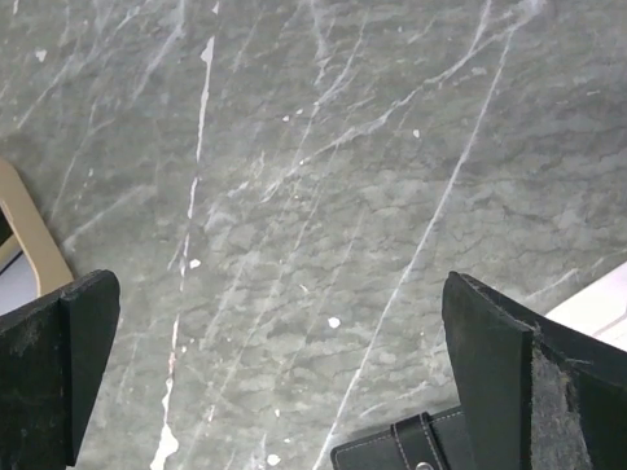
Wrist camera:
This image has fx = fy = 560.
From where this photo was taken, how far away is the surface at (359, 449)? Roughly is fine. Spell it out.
three hundred twenty-three millimetres
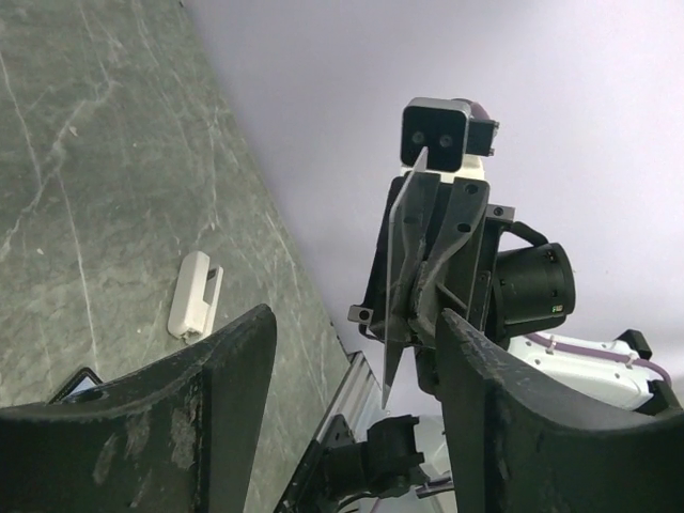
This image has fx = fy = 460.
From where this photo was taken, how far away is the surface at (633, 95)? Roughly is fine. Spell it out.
six hundred fifty-two millimetres
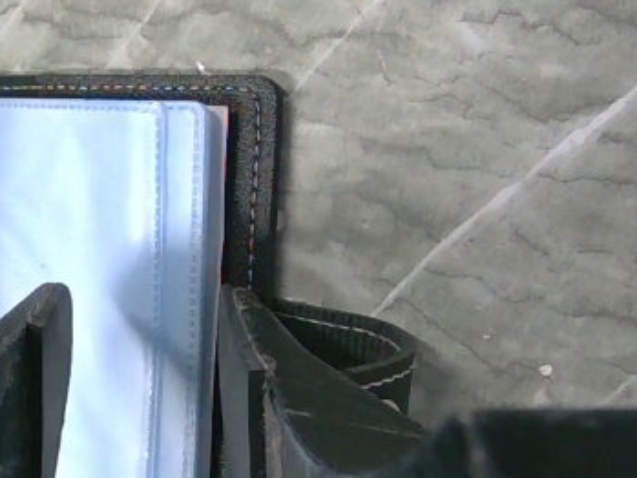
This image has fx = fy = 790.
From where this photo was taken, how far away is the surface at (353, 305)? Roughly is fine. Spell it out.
one hundred forty-nine millimetres
